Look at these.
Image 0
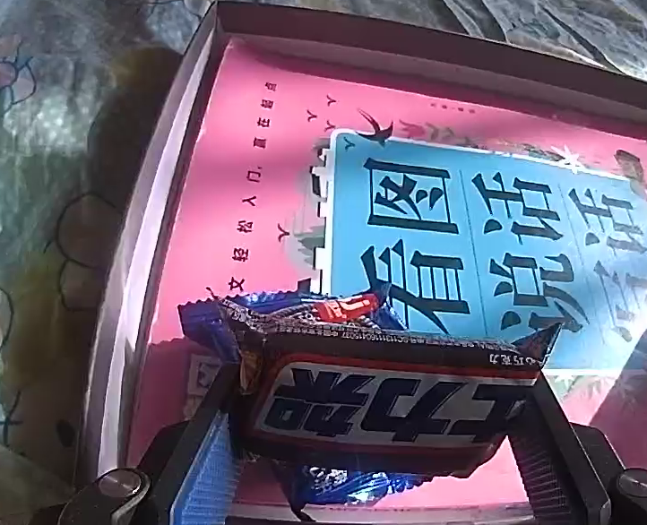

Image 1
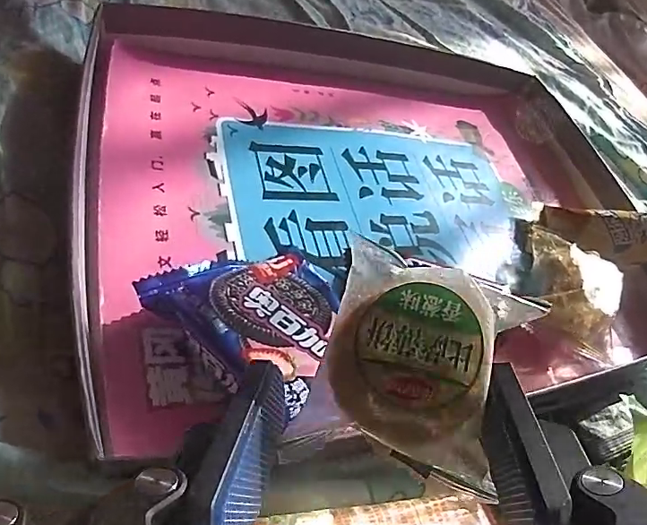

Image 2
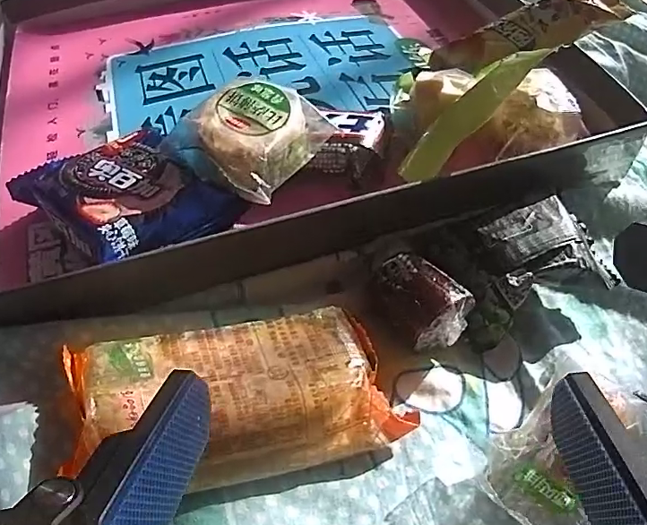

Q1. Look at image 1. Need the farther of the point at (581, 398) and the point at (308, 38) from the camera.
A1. That's the point at (308, 38).

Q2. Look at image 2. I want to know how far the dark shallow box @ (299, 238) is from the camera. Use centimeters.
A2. Somewhere near 18.4 centimetres.

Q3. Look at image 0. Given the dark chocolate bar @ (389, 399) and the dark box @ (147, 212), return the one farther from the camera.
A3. The farther one is the dark box.

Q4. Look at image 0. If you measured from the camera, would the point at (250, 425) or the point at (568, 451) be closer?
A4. The point at (568, 451) is in front.

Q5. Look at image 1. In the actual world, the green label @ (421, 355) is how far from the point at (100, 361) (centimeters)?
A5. That's roughly 11.6 centimetres.

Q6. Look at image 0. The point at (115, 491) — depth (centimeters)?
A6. Its depth is about 7.9 centimetres.

